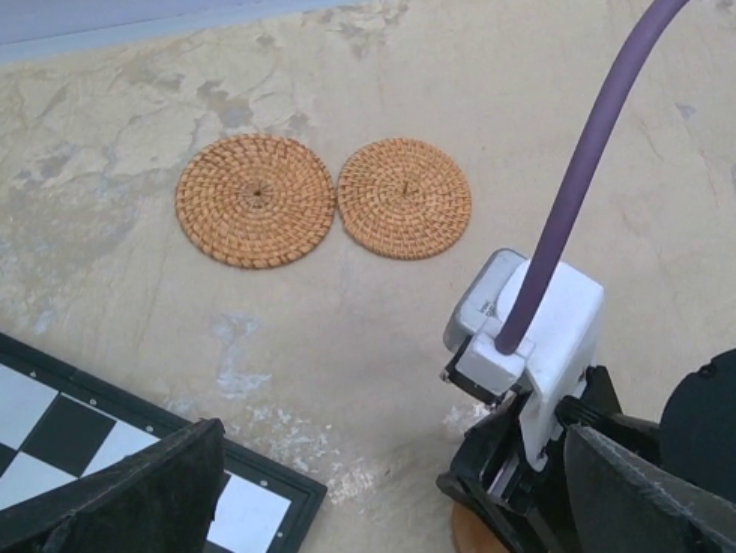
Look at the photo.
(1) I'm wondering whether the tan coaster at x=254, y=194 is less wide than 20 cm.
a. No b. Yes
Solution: b. Yes
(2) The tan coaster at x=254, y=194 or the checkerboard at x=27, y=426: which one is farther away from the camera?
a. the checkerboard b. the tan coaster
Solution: b. the tan coaster
